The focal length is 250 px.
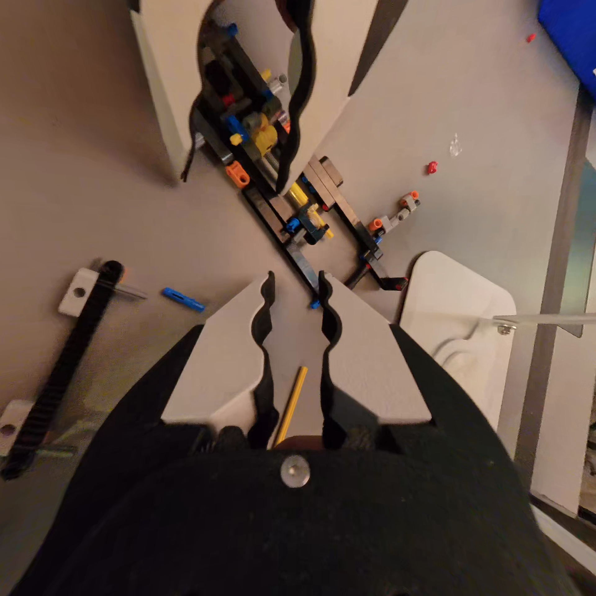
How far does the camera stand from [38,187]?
124mm

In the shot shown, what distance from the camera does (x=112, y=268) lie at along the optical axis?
125 mm

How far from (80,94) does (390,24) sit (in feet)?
0.51

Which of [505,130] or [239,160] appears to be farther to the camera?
[505,130]

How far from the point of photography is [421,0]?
0.756 ft

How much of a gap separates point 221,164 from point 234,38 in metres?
0.07

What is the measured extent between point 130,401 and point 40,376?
0.10 m

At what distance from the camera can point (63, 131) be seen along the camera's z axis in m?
0.13

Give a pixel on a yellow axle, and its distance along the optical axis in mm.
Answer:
[293, 399], 175 mm

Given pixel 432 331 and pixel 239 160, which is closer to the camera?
pixel 239 160

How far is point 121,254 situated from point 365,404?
0.15 meters

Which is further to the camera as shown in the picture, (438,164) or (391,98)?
(438,164)

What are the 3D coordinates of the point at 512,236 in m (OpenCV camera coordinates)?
(0.249, -0.072, 0.290)

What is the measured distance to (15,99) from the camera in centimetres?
12.1

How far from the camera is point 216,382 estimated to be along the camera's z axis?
0.07 m

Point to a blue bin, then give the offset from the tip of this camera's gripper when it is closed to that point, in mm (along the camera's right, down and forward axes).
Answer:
[567, 38], offset (341, -313, 164)

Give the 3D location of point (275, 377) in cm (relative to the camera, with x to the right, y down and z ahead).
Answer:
(-1.6, 5.6, 17.5)

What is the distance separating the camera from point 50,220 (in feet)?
0.41

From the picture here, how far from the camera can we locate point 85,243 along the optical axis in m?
0.13
